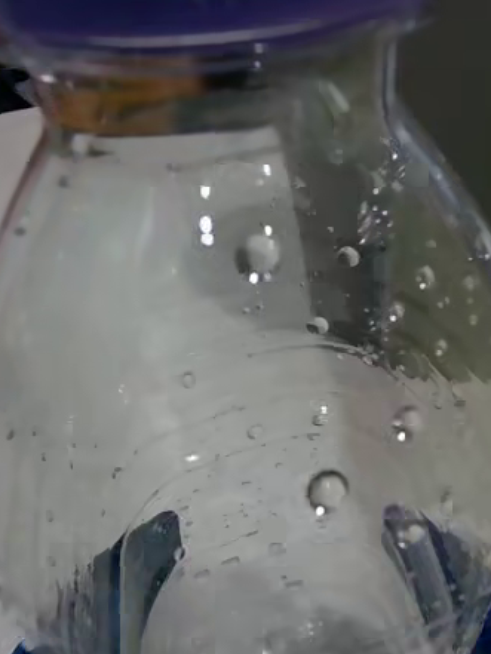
Q: From the camera's point of view, is the point at (490,144) or the point at (15,175) farther away?
A: the point at (490,144)
B: the point at (15,175)
A: B
Q: Range to the point at (447,76)?
A: 41.1 cm
B: 19.3 cm
C: 87.1 cm
A: B
Q: Estimate the distance that separates the point at (490,144) and the point at (30,113).
A: 38.1 cm
B: 66.7 cm
C: 116.7 cm
A: B
Q: Work out how far the point at (30,113) is from the camera's viewpoint.
A: 7.0 cm
B: 33.6 cm
C: 73.8 cm
D: 15.3 cm
A: C
